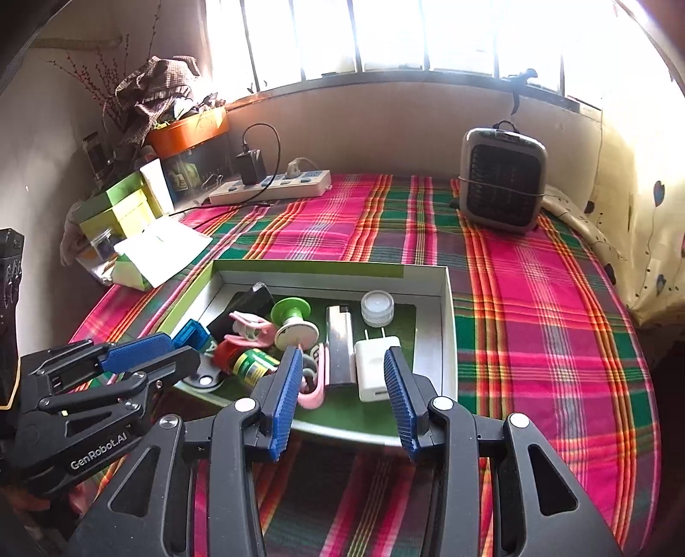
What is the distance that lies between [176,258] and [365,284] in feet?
0.925

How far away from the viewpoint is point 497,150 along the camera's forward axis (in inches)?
9.76

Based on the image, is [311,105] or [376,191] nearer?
[376,191]

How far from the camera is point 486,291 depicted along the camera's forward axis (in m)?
0.233

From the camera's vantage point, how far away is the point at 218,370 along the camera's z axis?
18.8 cm

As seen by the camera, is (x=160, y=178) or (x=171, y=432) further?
(x=160, y=178)

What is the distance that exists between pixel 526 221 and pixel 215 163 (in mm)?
729

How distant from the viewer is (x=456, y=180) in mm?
445

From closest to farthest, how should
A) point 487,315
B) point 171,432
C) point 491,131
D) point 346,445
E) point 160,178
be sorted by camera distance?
1. point 171,432
2. point 346,445
3. point 487,315
4. point 491,131
5. point 160,178

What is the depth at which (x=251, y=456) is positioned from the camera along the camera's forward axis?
0.214 feet

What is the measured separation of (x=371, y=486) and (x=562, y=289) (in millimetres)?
275

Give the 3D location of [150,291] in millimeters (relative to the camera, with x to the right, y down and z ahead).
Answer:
(-276, 5, 310)

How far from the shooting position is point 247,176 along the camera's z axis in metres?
0.473

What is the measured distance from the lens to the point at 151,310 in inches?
10.89

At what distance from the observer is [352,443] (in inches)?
5.10

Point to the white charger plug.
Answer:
[377,364]

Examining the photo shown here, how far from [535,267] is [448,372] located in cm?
19.8

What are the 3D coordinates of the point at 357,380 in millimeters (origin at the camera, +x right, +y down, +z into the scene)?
(11, 66, 179)

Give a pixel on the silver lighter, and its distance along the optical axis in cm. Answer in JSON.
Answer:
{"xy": [339, 342], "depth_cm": 19.9}
